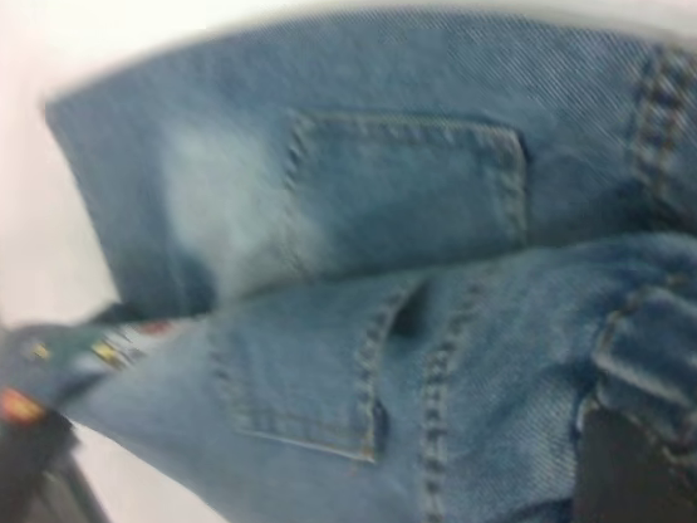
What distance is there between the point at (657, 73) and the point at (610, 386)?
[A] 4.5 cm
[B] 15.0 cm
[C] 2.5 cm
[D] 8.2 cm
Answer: [D] 8.2 cm
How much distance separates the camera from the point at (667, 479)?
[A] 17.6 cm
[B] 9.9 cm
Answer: [B] 9.9 cm
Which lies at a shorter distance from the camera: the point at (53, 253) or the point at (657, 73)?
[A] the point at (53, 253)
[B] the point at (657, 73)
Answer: [B] the point at (657, 73)
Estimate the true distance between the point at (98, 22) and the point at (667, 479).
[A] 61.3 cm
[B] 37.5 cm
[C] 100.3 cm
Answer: [B] 37.5 cm
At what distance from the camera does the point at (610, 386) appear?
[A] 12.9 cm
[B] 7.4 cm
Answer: [A] 12.9 cm
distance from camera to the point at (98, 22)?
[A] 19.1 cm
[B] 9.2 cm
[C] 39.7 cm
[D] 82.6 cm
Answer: [C] 39.7 cm
